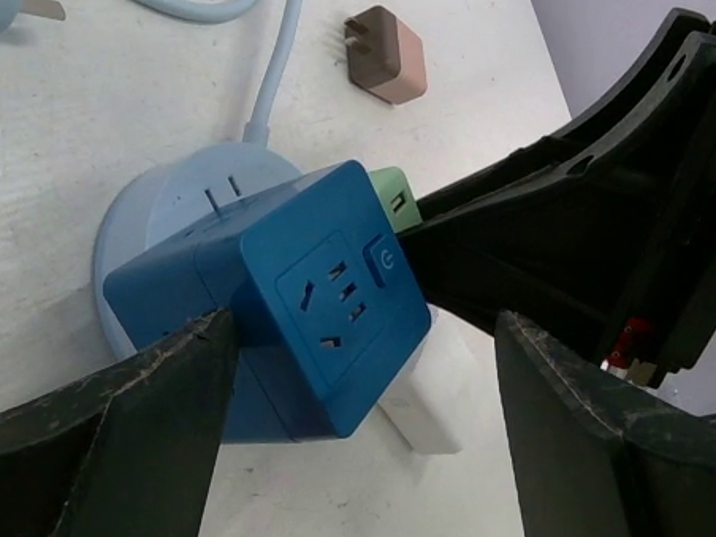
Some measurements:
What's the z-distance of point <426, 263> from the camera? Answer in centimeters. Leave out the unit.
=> 20.0
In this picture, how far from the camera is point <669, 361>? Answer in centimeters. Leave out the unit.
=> 17.2
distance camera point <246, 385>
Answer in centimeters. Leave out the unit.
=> 16.1
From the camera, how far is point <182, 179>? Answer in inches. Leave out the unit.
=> 8.2
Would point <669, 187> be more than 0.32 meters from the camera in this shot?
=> no
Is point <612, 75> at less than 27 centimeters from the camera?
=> no
